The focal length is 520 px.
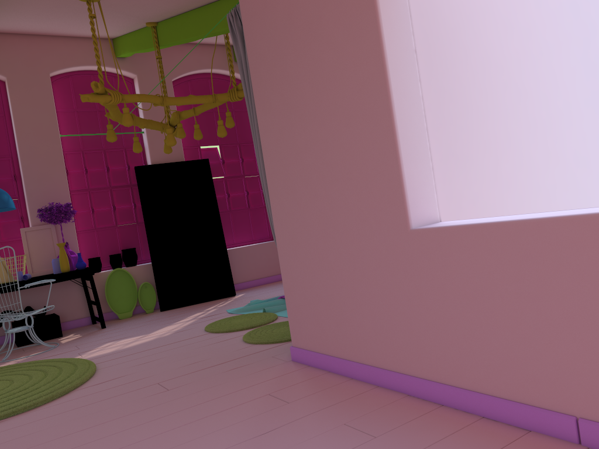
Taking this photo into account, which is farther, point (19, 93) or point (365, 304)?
point (19, 93)

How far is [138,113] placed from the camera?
814 centimetres

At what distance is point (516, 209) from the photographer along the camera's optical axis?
335 centimetres

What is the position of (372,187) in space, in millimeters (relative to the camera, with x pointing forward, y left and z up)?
(2928, -411, 243)

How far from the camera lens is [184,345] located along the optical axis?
199 inches

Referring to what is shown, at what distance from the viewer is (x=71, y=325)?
7230mm

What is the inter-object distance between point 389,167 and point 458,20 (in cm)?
111

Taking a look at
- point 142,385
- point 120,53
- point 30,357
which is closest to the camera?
point 142,385

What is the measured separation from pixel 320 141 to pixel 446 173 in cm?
80

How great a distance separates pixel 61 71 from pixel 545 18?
6454 millimetres

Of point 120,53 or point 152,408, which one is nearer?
point 152,408

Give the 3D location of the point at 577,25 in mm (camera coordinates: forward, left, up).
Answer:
(3885, -2083, 1536)

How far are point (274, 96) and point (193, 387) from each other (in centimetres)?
213

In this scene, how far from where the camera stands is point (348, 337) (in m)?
3.32

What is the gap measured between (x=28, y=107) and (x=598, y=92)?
22.3 feet

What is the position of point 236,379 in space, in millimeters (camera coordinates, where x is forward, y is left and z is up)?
(3696, 448, -1060)

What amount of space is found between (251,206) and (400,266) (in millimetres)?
6463

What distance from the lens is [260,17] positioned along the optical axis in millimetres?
3647

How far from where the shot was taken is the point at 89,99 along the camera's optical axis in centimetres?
459

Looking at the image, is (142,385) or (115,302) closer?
(142,385)

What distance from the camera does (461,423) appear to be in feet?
8.03

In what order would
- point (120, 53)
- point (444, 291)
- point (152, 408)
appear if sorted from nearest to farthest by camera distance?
point (444, 291) < point (152, 408) < point (120, 53)

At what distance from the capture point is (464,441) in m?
2.27
